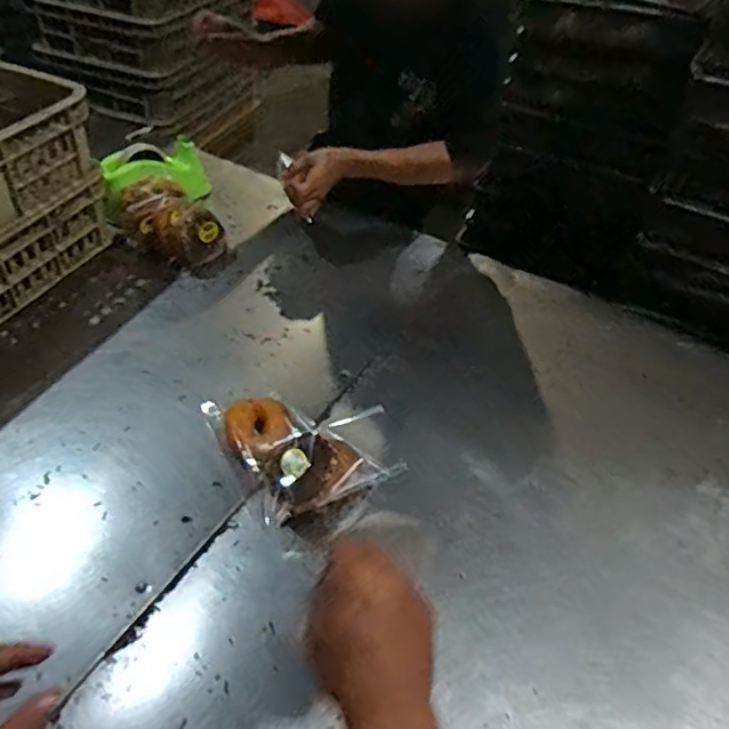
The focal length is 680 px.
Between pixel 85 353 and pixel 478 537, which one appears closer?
pixel 478 537

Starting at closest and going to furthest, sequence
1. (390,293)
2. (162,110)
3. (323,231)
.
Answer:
(390,293) < (323,231) < (162,110)

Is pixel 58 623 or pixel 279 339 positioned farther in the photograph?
pixel 279 339

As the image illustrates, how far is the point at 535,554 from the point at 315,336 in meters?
0.455

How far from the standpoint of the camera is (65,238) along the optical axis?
3.542 feet

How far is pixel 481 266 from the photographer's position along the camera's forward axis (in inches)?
47.63

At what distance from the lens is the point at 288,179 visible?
1126mm

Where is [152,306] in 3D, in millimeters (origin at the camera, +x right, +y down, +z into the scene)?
(-338, -92, 1088)

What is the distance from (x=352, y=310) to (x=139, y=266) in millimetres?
363

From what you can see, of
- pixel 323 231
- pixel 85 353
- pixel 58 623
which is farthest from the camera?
pixel 323 231

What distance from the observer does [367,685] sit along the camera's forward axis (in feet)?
1.304

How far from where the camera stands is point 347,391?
0.990m

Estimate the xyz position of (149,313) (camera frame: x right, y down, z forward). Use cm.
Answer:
(-33.9, -8.0, 107.3)

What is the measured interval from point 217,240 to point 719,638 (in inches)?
35.75

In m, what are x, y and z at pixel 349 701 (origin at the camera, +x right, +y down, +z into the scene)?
(-0.009, 0.196, 0.398)

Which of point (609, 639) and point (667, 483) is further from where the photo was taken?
point (667, 483)

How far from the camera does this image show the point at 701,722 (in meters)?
0.700

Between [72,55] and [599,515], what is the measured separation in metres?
1.641

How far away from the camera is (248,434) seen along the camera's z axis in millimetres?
878

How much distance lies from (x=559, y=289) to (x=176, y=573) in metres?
0.747

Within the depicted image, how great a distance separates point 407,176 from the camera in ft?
3.884

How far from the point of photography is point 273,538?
80.6 centimetres

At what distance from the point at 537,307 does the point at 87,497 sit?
0.722 m
